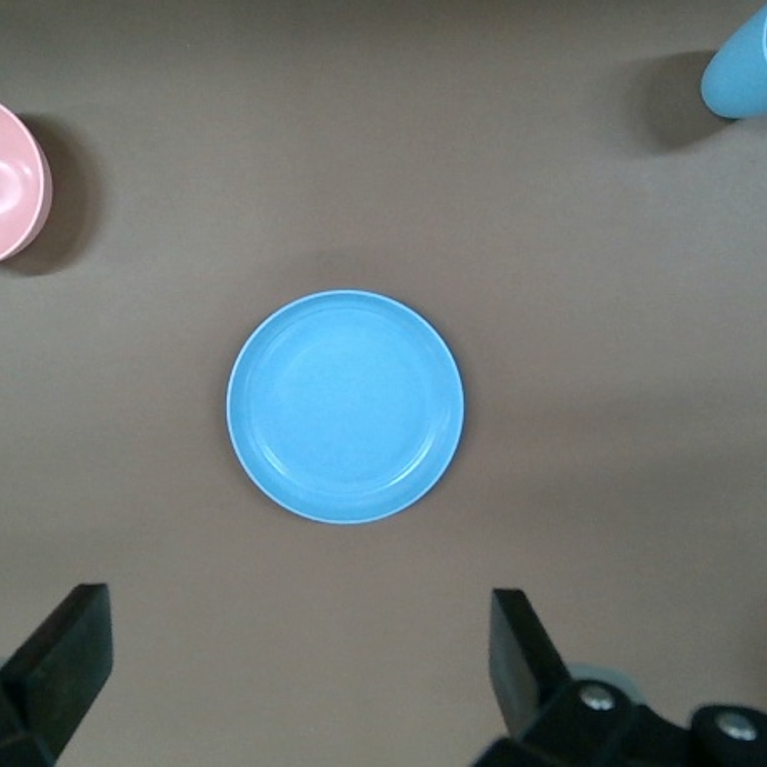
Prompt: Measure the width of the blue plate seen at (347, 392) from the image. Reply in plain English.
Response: The blue plate seen at (347, 392): about 7.8 inches.

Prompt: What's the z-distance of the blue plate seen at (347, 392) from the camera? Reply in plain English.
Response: It's roughly 21.9 inches from the lens.

